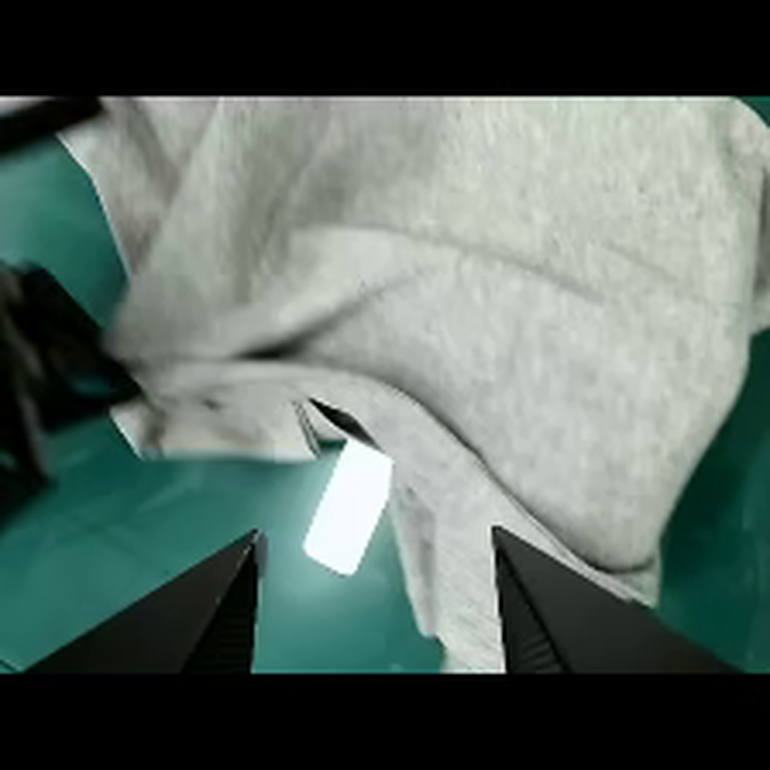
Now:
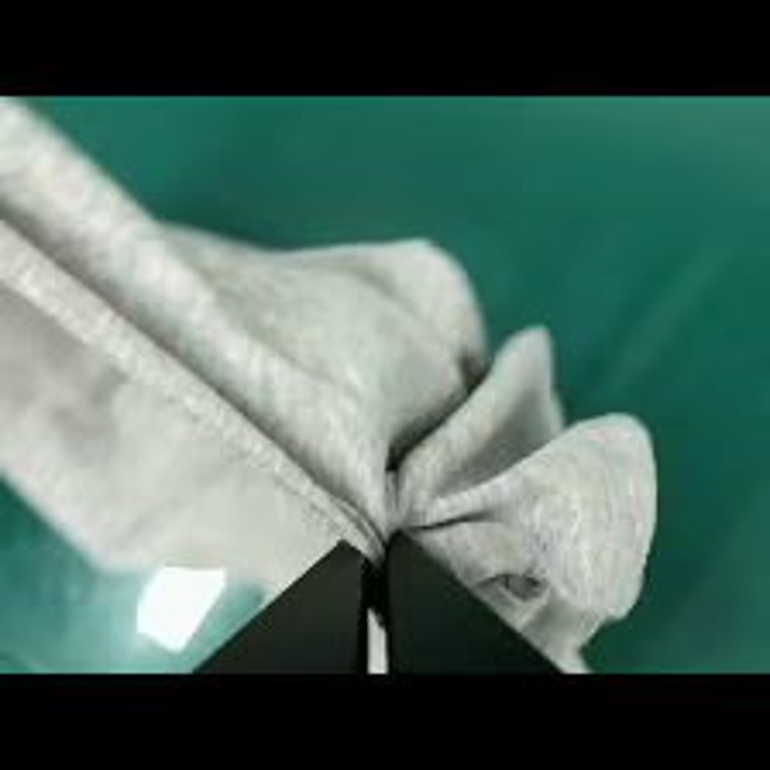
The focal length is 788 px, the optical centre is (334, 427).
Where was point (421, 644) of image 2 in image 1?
on the gripper
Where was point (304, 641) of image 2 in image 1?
on the gripper
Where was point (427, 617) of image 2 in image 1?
on the gripper
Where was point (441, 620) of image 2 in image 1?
on the gripper
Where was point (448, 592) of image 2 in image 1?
on the gripper
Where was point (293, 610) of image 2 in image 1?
on the gripper
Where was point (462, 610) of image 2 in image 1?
on the gripper
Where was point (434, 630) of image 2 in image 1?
on the gripper
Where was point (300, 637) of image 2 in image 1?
on the gripper
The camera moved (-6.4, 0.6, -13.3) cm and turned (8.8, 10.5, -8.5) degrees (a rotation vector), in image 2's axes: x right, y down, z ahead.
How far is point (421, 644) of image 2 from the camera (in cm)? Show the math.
Same point in image 1: it moves with the camera, so can't triangulate
Depth ≈ 11.4 cm
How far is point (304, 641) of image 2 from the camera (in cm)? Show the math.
Same point in image 1: it moves with the camera, so can't triangulate
Depth ≈ 11.3 cm
